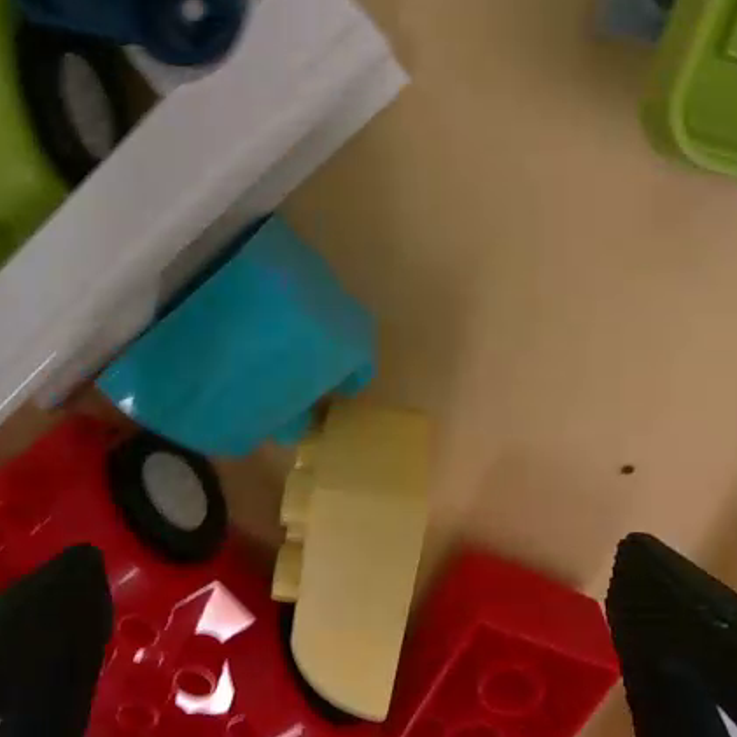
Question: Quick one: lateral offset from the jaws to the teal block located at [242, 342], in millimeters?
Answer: 18 millimeters left.

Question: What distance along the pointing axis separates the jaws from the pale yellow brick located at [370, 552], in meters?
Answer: 0.013 meters.

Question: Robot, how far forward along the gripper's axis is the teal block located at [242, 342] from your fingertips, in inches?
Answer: 0.9 inches.

